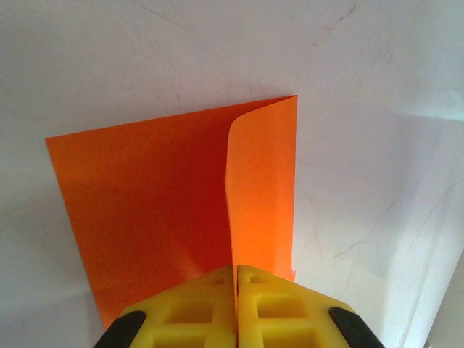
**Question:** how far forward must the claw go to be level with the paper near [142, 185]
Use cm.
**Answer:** 1.1cm

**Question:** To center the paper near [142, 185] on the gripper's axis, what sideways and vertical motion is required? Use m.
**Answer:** Left: 0.031m and up: 0.029m

